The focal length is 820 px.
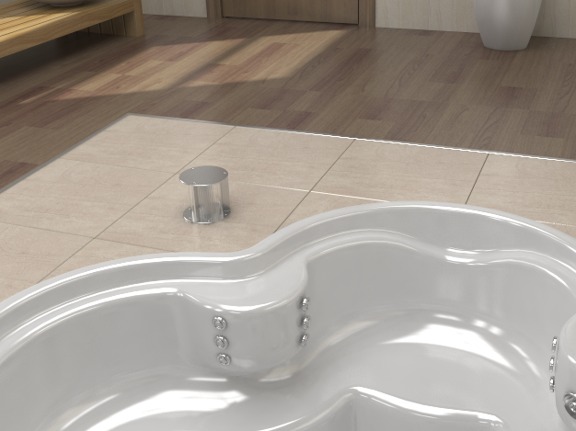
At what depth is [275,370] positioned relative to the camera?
2.38 m

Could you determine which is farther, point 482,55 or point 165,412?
point 482,55

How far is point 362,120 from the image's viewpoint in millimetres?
3260

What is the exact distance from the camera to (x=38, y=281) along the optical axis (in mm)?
2224

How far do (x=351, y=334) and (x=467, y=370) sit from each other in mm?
369

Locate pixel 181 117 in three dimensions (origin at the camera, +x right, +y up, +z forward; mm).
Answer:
(-440, 408, 3381)

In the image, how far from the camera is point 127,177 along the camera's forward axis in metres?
2.84

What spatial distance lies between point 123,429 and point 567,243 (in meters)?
1.33

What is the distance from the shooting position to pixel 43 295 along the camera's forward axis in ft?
7.06

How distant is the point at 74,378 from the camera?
2237 millimetres

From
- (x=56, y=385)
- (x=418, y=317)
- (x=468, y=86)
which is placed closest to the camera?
(x=56, y=385)

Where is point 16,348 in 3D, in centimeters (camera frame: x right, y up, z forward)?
(-68, -33, 205)

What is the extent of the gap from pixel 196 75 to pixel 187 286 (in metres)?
1.86

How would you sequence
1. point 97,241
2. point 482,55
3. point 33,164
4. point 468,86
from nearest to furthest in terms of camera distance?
1. point 97,241
2. point 33,164
3. point 468,86
4. point 482,55

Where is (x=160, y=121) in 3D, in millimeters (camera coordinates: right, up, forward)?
(-521, 384, 3340)

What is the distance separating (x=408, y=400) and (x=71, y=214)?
46.7 inches

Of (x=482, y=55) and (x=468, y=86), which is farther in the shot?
(x=482, y=55)

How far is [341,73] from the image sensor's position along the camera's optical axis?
3844 mm

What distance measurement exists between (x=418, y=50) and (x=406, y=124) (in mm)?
1103

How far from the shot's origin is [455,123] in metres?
3.19

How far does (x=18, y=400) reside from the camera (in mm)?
2083

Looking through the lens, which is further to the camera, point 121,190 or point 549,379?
point 121,190

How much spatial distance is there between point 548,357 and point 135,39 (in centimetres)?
310
